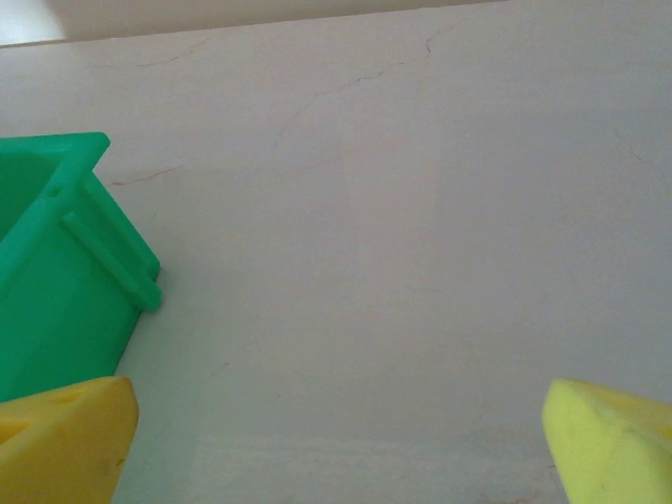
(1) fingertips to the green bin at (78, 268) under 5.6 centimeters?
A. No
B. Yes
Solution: A. No
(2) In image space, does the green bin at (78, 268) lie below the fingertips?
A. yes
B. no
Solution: B. no
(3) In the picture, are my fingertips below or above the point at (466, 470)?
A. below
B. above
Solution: B. above
